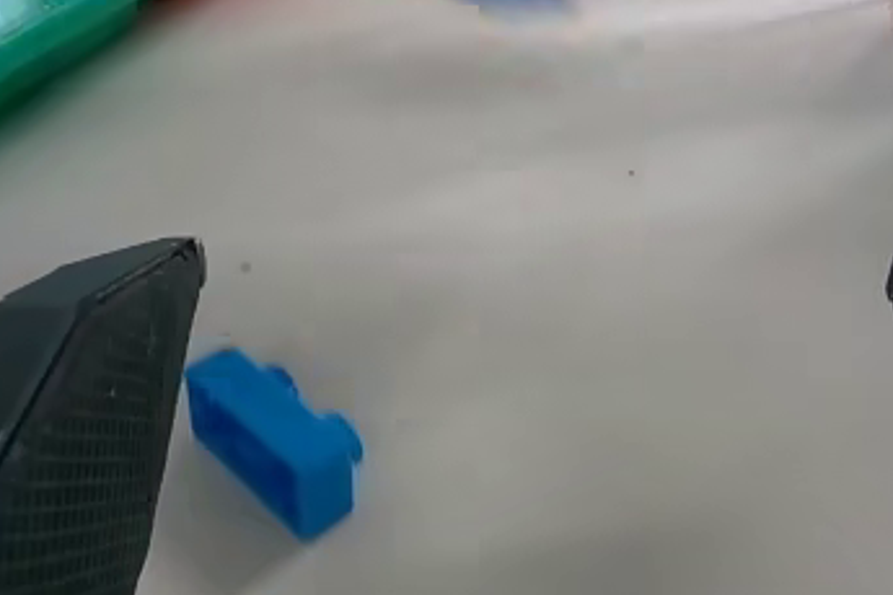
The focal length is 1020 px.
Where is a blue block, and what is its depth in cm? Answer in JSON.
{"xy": [298, 456], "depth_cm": 15.1}
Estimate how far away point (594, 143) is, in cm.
26.2
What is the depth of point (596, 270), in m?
0.215
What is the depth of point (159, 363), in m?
0.088
